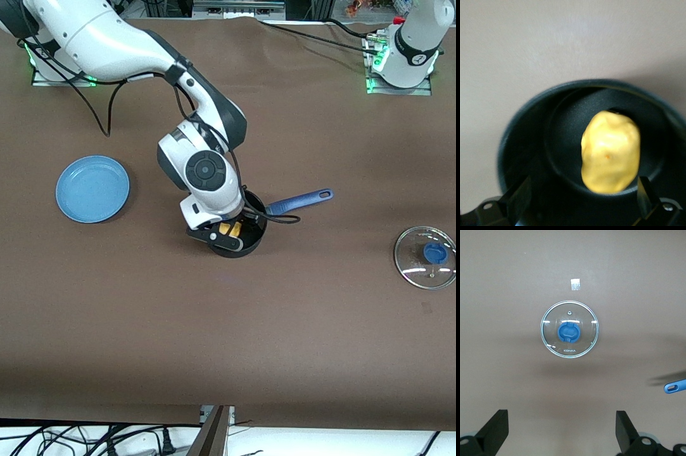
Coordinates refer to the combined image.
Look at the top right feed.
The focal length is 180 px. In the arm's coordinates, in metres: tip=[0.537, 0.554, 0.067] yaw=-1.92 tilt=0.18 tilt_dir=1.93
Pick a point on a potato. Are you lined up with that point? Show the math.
Potato: at (610, 151)
Where the gripper would land: (590, 165)
Gap right in the picture ≈ 0.020 m
Gap up in the picture ≈ 0.017 m
Picture right, in the arm's axes = (cos(yaw), sin(yaw)) = (cos(-1.92), sin(-1.92)) = (-0.342, -0.940)
Picture up, in the arm's axes = (-sin(yaw), cos(yaw)) = (0.940, -0.342)
Move = gap right × picture right + gap up × picture up = 0.020 × (-0.342, -0.940) + 0.017 × (0.940, -0.342) = (0.009, -0.025) m
New position = tip + move = (0.537, 0.554) + (0.009, -0.025) = (0.546, 0.529) m
Distance to move = √(0.009² + (-0.025)²) = 0.027 m
Lined up (within 0.02 m)? 0.027 ≥ 0.02, so no
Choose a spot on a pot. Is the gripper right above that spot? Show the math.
Pot: at (563, 136)
Where the gripper would land: (590, 165)
Gap right in the picture ≈ -0.041 m
Gap up in the picture ≈ 0.016 m
Picture right, in the arm's axes = (cos(yaw), sin(yaw)) = (cos(-1.92), sin(-1.92)) = (-0.342, -0.940)
Picture up, in the arm's axes = (-sin(yaw), cos(yaw)) = (0.940, -0.342)
Move = gap right × picture right + gap up × picture up = -0.041 × (-0.342, -0.940) + 0.016 × (0.940, -0.342) = (0.029, 0.033) m
New position = tip + move = (0.537, 0.554) + (0.029, 0.033) = (0.566, 0.587) m
Distance to move = √(0.029² + 0.033²) = 0.044 m
Lined up (within 0.02 m)? 0.044 ≥ 0.02, so no
